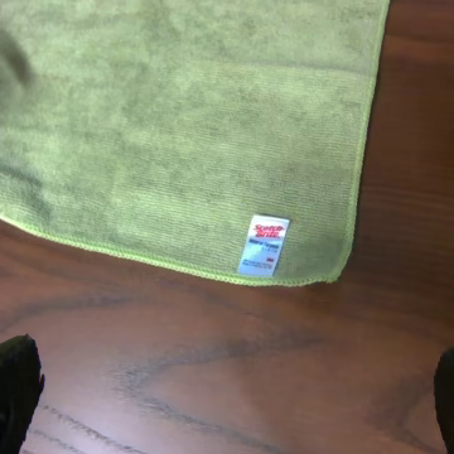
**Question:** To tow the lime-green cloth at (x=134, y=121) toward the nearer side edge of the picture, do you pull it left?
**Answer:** yes

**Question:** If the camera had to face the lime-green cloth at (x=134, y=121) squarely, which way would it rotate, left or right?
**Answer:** left

